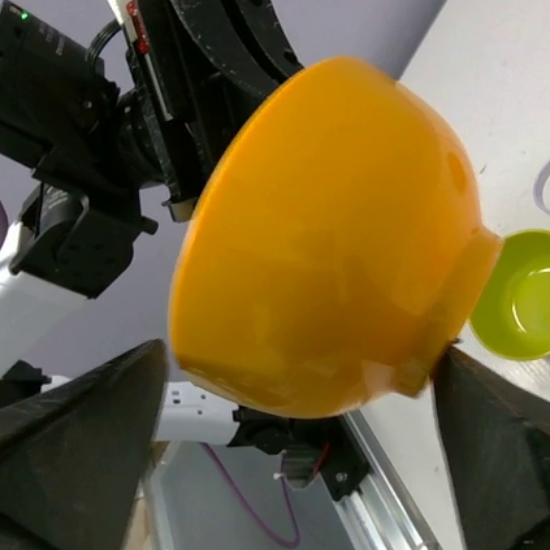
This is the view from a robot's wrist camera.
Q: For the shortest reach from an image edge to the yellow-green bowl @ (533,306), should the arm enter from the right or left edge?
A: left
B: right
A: B
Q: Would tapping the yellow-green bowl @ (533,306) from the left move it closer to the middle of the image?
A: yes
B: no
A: B
